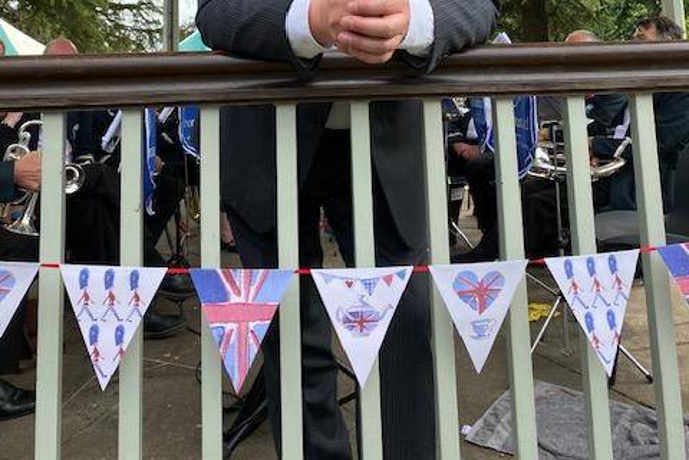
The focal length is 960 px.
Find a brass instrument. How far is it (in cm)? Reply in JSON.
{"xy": [559, 164], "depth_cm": 367.5}
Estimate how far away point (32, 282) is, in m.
2.289
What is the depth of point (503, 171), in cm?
230.7
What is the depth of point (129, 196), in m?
2.275
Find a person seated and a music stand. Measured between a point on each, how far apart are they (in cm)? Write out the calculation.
Person seated: pixel (105, 203), depth ≈ 370.2 cm
Music stand: pixel (564, 242), depth ≈ 360.7 cm
Gap in the image plane ≈ 176.3 cm
Depth gap = 370.2 - 360.7 = 9.5 cm
Total distance = sqrt(gap in the image plane^2 + depth gap^2) = sqrt(176.3^2 + 9.5^2) = 176.6 cm
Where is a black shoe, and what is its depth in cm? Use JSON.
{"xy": [162, 325], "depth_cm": 369.9}
